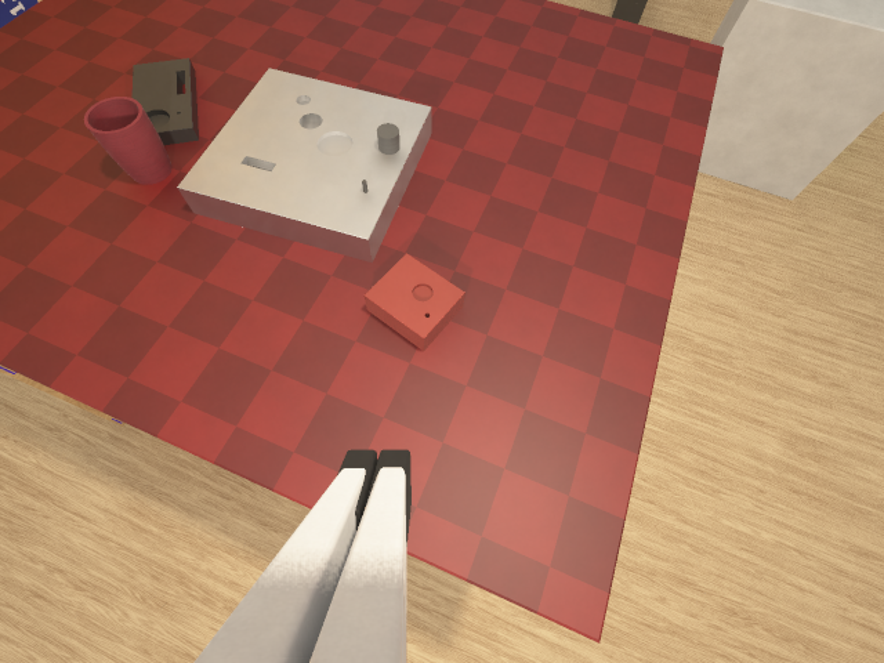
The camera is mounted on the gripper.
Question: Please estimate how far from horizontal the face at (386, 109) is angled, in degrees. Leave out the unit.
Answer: 0

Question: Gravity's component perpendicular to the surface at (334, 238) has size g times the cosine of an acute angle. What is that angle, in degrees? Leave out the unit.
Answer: 89

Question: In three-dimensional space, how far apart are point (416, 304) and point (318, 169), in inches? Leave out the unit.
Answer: 7

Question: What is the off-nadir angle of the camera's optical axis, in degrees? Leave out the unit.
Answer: 27

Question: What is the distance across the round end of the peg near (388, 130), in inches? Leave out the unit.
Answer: 1

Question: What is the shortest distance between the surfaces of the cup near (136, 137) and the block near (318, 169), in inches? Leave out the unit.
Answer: 2

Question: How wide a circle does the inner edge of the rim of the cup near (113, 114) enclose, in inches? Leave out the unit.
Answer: 2

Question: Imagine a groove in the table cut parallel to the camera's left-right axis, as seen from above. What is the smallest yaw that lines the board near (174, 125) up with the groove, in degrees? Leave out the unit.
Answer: 75

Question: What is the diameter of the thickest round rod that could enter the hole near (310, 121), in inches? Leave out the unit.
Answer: 1

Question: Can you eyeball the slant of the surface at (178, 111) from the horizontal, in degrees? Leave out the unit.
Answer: 0

